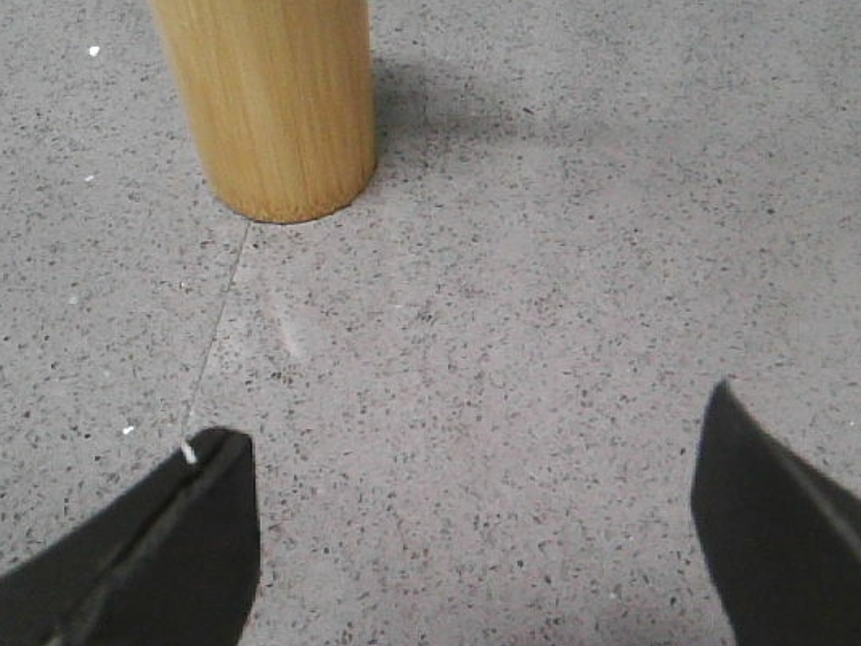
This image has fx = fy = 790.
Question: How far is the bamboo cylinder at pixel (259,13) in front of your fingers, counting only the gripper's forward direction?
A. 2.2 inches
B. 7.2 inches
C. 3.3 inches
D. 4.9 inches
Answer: B

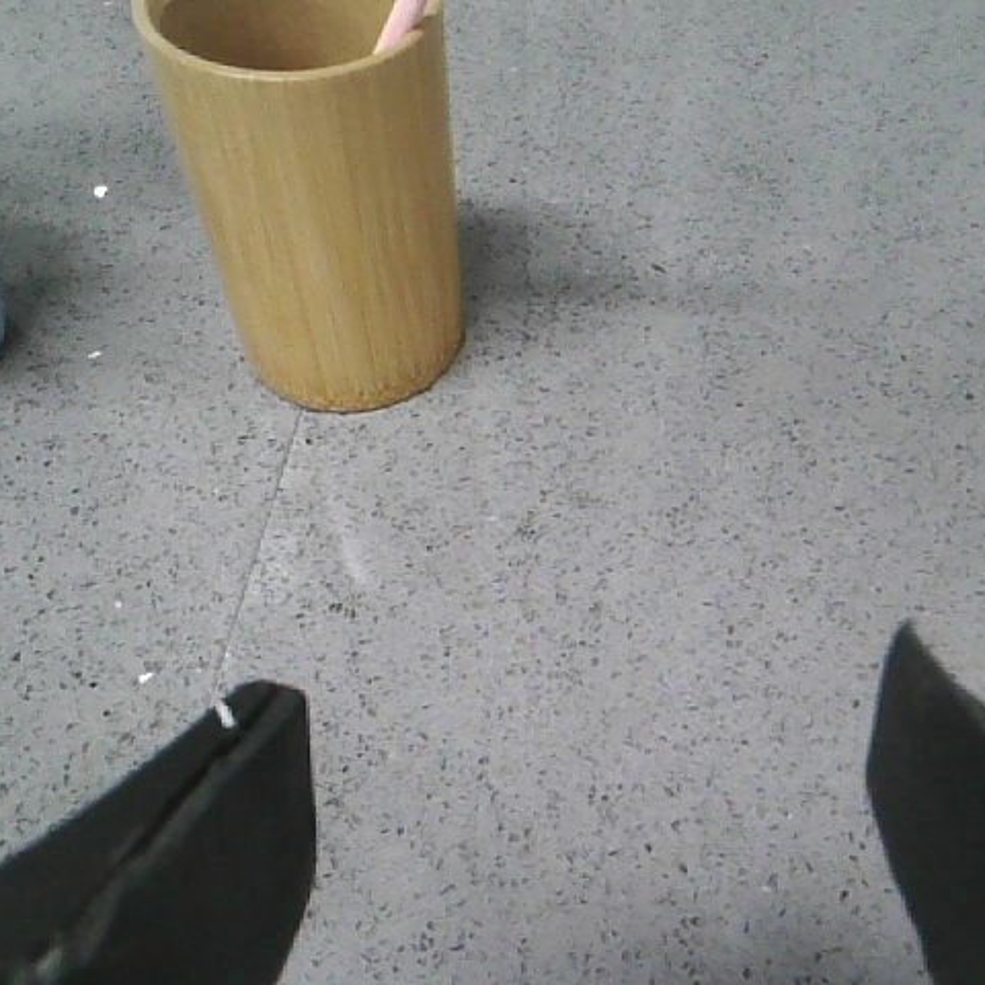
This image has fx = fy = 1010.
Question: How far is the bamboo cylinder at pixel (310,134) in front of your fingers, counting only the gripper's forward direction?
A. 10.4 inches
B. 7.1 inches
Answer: B

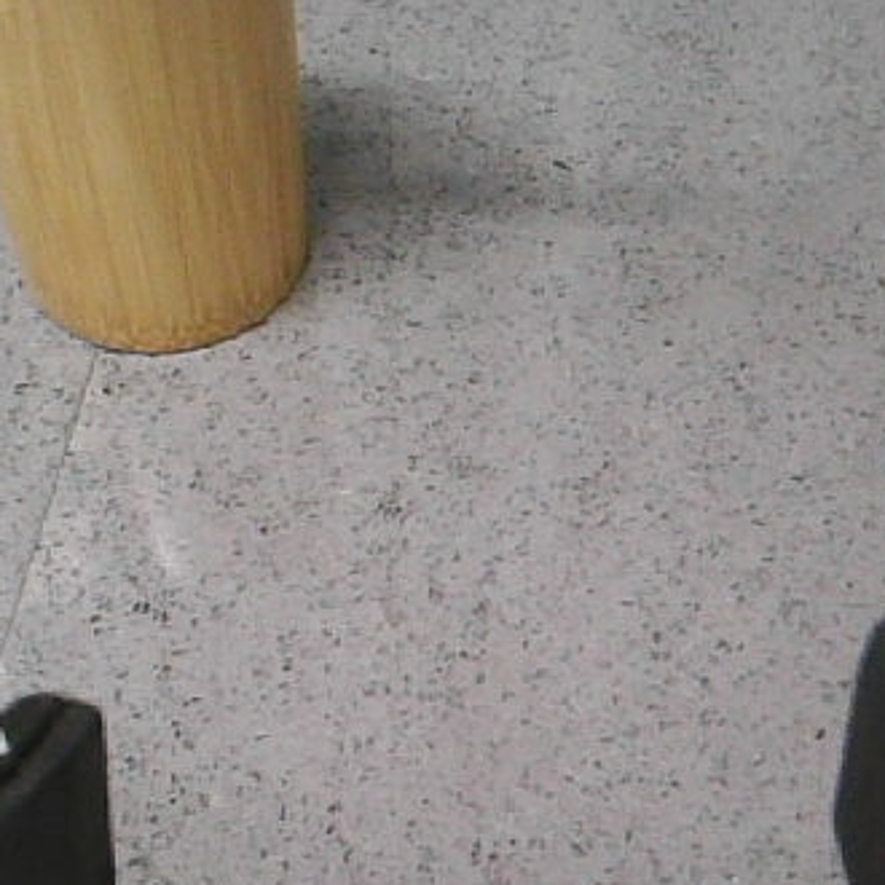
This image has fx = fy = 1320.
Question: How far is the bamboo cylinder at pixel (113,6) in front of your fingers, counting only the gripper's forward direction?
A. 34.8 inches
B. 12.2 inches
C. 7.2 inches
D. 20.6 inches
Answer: C

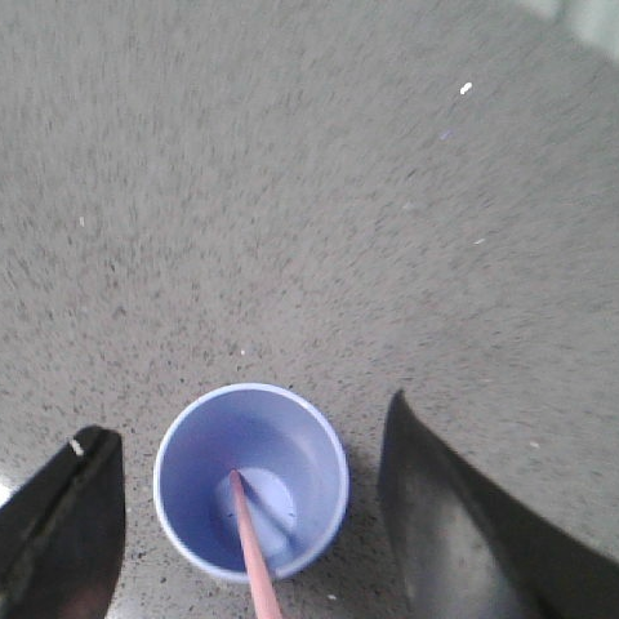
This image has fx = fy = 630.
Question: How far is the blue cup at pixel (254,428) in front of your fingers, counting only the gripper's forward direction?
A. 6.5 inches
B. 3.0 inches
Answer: A

